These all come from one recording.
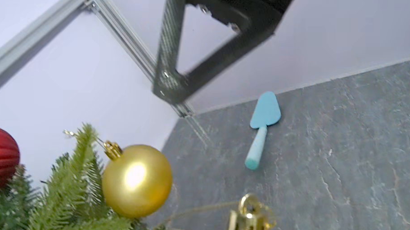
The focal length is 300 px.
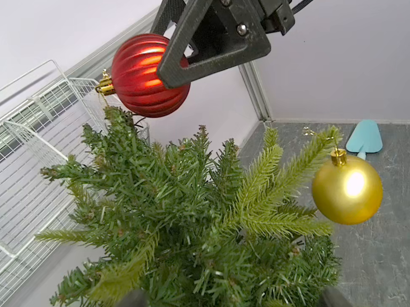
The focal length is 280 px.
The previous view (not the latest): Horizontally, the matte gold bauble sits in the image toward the left.
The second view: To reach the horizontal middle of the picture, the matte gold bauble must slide left.
